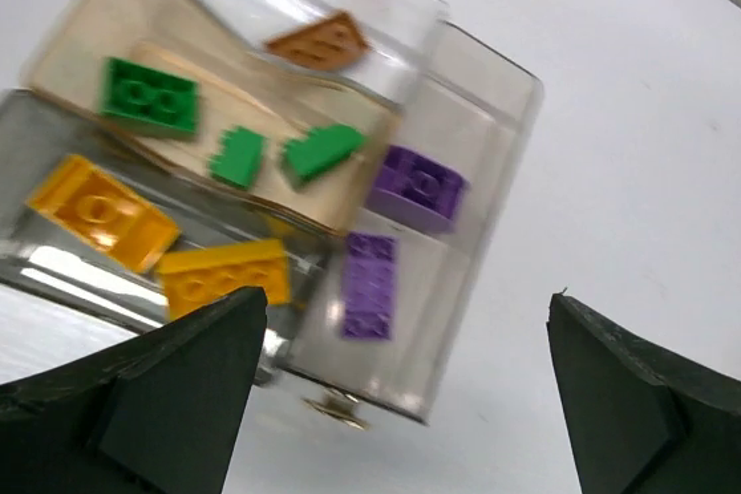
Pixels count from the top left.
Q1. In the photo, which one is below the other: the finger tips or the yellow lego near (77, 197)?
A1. The finger tips

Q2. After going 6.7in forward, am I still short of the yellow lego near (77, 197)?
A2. No

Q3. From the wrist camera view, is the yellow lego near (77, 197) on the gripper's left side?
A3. Yes

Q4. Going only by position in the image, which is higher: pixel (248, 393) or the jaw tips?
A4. The jaw tips

